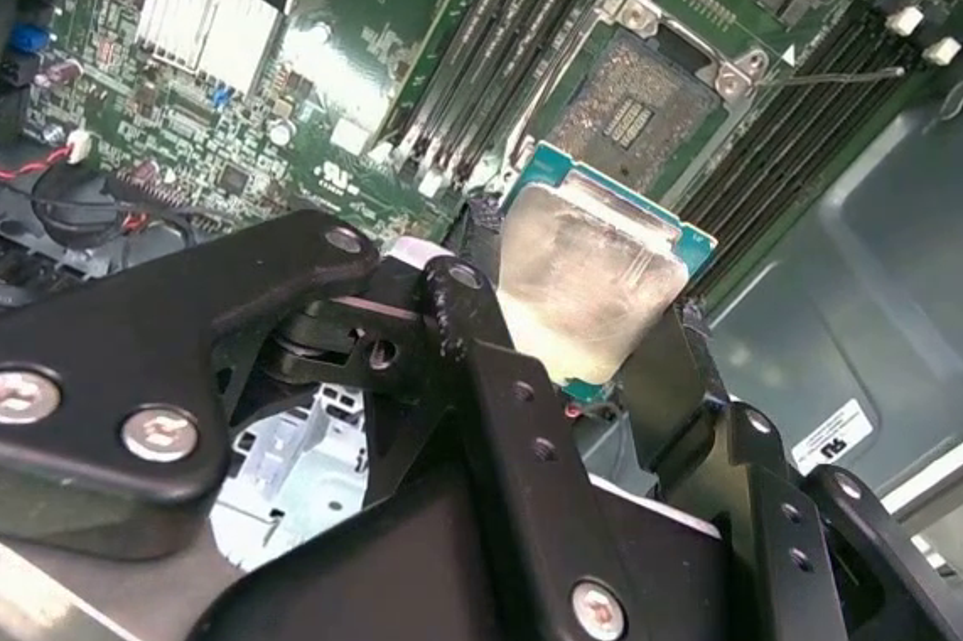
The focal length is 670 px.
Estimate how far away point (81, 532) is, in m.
0.06
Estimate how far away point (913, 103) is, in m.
0.27
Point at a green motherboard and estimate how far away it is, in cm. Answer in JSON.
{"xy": [435, 49], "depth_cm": 24.4}
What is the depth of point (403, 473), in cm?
9.5
